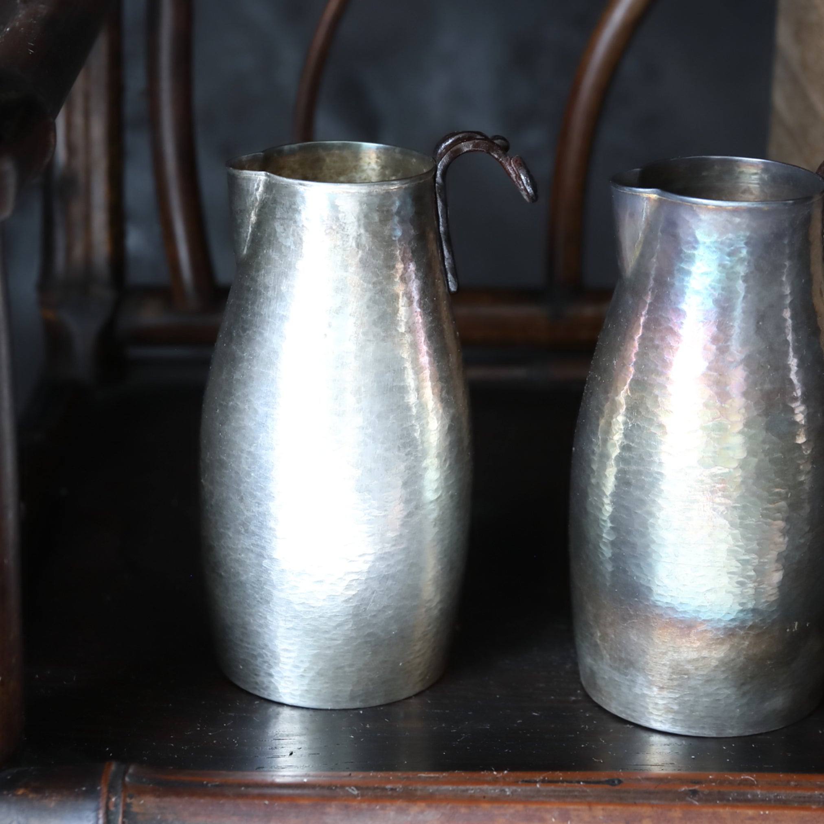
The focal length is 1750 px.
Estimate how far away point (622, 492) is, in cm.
59.6
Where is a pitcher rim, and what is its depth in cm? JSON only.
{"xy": [333, 183], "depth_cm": 56.9}
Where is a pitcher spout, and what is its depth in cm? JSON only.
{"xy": [631, 216], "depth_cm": 57.8}
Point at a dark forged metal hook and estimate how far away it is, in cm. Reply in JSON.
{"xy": [447, 158], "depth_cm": 60.2}
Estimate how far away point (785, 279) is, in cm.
56.7
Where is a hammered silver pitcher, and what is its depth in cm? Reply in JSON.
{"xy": [337, 424], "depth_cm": 58.7}
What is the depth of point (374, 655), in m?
0.622
